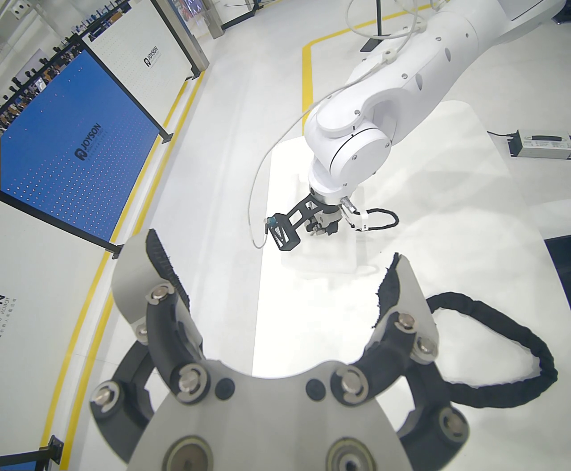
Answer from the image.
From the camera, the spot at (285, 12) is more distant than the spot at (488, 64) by 1.82 meters.
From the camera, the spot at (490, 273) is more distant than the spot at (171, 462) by 0.34 meters.
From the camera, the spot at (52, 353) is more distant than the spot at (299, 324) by 0.97 meters.
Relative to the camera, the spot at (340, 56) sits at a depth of 2.01 meters.
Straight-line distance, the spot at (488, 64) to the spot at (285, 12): 3.27 meters.
